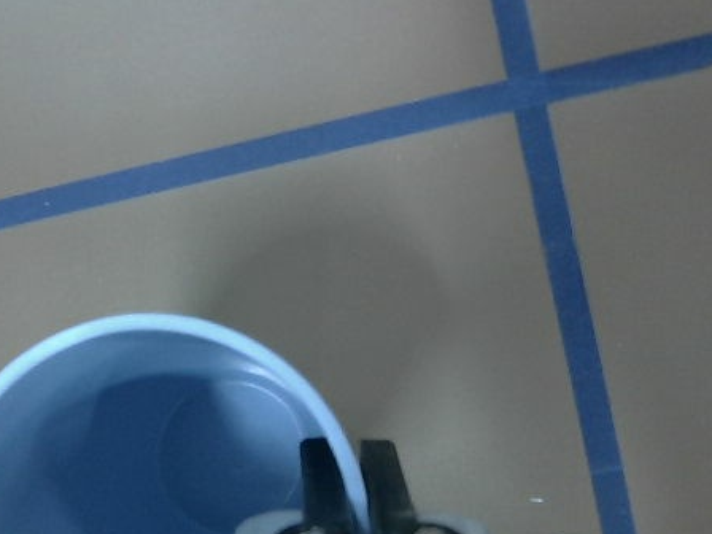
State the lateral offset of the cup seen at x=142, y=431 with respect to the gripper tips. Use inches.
left: 2 inches

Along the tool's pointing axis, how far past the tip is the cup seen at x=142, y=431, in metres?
around 0.05 metres

